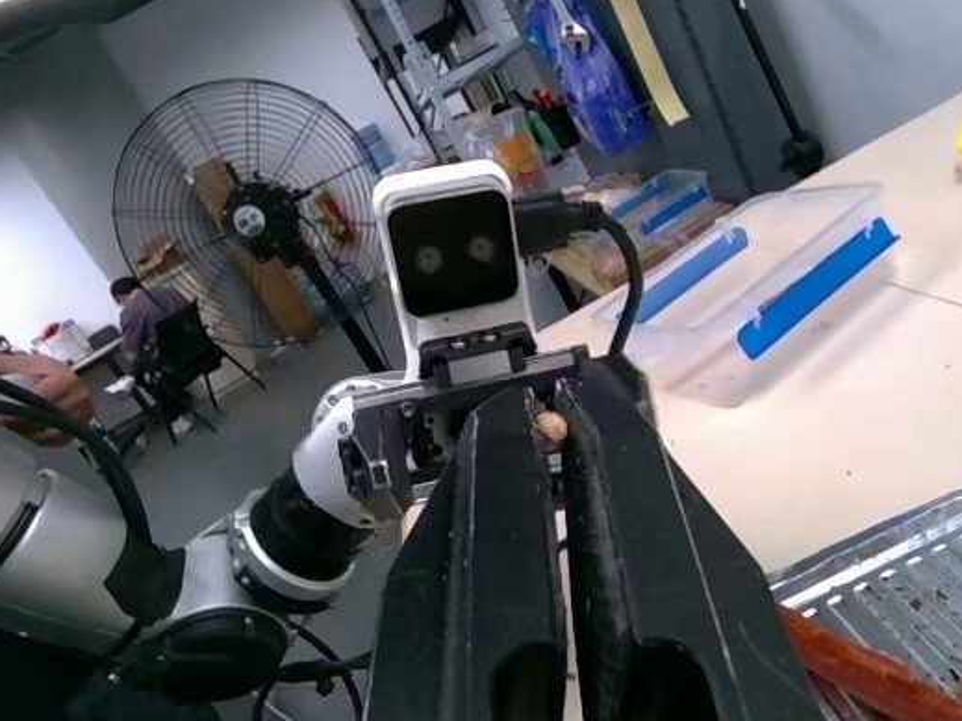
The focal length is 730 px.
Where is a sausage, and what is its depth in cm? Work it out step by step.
Pixel: (875, 679)
Edges: (881, 712), (907, 667)
Span in the image = √((907 - 881)² + (712 - 667)²) = 52 px
True span ≈ 1.8 cm
Depth = focal length × true span / span in the image = 730 × 1.8 / 52 = 25.3 cm
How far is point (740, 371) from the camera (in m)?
0.475
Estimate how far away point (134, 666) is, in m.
0.321
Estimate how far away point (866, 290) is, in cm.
54.1
